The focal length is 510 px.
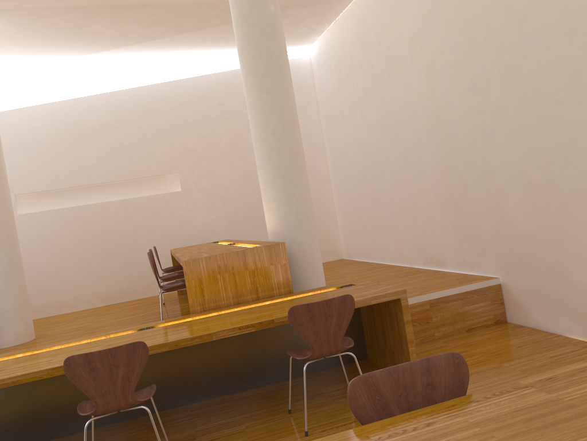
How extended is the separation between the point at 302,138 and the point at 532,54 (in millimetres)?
4417

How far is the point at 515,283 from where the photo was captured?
4.07m

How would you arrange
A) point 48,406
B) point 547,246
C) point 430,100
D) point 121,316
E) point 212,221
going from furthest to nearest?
1. point 212,221
2. point 121,316
3. point 430,100
4. point 547,246
5. point 48,406

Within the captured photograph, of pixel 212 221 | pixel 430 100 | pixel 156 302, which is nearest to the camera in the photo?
pixel 430 100

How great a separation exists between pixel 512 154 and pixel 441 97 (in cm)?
104

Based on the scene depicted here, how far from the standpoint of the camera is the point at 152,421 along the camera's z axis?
8.21 feet

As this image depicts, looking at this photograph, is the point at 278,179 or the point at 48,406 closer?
the point at 48,406

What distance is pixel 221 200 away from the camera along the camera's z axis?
7.32 meters

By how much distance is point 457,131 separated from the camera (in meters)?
4.49

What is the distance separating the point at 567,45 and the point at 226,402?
320cm

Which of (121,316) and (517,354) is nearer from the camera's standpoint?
(517,354)

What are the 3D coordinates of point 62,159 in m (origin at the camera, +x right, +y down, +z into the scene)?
(-3.08, -0.81, 6.78)

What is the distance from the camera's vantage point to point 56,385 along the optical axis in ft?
10.8

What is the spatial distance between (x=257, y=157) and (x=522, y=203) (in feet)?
7.02

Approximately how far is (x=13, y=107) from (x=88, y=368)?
559cm

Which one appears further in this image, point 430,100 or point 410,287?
point 430,100

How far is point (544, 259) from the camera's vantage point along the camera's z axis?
3.72 metres

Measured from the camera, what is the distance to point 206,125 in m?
7.29

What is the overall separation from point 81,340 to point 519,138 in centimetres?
337

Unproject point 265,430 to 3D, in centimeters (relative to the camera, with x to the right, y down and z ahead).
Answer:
(-16, 119, 287)

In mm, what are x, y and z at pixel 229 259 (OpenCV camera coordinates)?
(-465, 283, 3667)

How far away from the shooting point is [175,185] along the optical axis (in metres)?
7.37

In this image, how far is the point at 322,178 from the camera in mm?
7728
